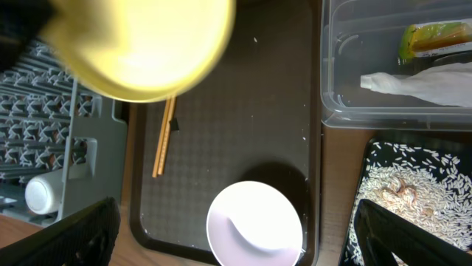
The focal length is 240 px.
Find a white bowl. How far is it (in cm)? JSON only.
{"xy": [254, 233], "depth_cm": 32.3}
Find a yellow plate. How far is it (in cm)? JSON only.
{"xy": [140, 47], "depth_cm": 22.9}
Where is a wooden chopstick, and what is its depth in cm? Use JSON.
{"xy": [161, 154], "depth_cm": 39.2}
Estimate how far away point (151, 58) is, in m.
0.230
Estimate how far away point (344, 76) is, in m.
0.305
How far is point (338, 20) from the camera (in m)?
0.313
